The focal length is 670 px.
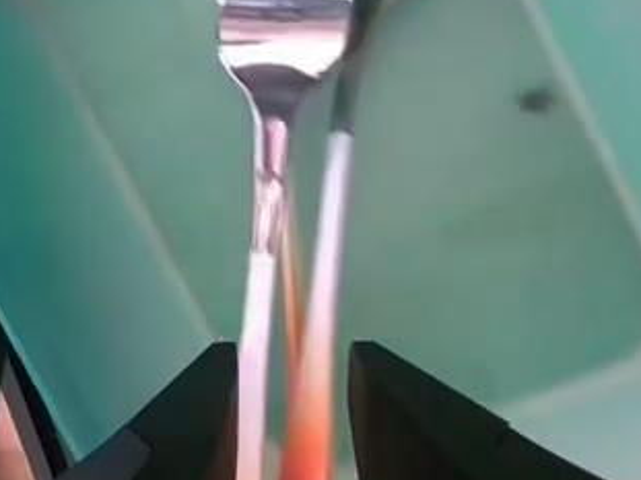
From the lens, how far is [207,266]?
0.601 feet

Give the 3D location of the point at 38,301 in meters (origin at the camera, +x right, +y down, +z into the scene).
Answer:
(-0.058, 0.013, 0.131)

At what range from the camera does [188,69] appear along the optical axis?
6.79 inches

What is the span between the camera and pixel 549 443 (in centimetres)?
18.5

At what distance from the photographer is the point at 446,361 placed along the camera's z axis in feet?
0.600

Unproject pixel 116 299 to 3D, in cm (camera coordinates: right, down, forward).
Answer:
(-5.1, 1.5, 16.2)

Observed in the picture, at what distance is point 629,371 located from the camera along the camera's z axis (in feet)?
0.586

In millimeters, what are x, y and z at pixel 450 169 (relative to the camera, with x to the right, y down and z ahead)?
(31, -17, 172)

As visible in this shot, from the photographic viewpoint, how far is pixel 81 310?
14.4 centimetres

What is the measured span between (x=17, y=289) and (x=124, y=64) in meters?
0.074

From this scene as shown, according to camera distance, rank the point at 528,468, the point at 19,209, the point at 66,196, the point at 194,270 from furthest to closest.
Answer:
the point at 194,270
the point at 66,196
the point at 19,209
the point at 528,468

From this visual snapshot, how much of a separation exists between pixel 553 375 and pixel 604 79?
7.4 cm

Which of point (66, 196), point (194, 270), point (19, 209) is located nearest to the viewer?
point (19, 209)

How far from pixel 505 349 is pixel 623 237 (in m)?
0.039

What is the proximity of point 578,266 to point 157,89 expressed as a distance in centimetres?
11.6

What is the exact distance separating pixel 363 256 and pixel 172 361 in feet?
0.192

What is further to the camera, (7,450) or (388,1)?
(7,450)

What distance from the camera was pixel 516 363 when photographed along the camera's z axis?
7.13 inches

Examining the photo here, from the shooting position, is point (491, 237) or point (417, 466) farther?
point (491, 237)

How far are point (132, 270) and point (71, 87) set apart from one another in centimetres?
5.3

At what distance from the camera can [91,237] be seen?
0.162 m

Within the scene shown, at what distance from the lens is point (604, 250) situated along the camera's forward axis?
0.173 m
